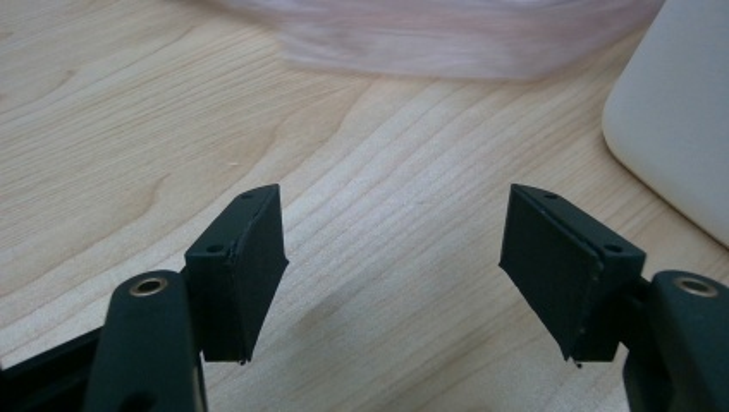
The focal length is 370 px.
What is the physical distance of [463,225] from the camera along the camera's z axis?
0.133m

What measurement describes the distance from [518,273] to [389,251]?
0.045 m

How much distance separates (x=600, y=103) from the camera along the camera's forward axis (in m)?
0.165

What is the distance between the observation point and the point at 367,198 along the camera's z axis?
14.1 cm

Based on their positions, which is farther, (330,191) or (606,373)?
(330,191)

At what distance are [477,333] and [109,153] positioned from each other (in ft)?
0.525

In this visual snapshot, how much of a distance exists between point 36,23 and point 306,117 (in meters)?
0.179

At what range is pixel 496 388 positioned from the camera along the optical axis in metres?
0.104

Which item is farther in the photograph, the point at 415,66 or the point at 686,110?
the point at 415,66

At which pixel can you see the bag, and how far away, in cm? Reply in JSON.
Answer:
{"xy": [447, 35], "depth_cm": 19.6}

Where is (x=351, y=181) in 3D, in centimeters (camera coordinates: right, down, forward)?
(-0.5, -1.0, 14.5)

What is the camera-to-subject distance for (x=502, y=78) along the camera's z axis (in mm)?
176

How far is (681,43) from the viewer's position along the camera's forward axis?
0.110 metres

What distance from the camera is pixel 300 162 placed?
0.495 ft

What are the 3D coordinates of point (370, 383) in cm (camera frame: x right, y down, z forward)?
(0.2, 5.1, 10.6)

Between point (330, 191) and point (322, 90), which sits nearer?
point (330, 191)

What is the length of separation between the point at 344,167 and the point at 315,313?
0.059 m

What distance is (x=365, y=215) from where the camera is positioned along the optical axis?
0.449ft
